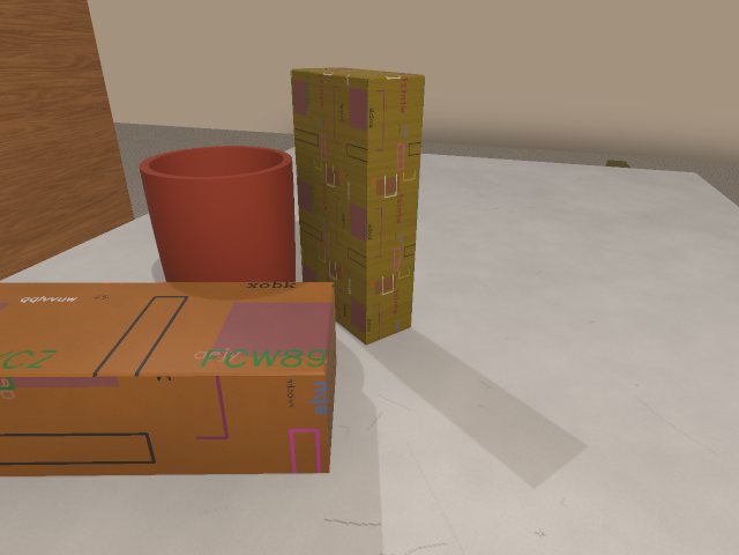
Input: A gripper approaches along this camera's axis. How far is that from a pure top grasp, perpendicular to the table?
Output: Approximately 64 deg.
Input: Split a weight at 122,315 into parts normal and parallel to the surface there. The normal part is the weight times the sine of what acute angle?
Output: Approximately 90 deg.
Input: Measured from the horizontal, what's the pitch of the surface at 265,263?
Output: Approximately 87 deg.
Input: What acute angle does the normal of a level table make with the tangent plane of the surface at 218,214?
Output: Approximately 1 deg.
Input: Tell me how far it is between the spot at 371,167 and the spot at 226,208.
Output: Approximately 67 millimeters.
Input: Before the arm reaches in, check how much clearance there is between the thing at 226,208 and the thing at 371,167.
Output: Approximately 6 millimeters.
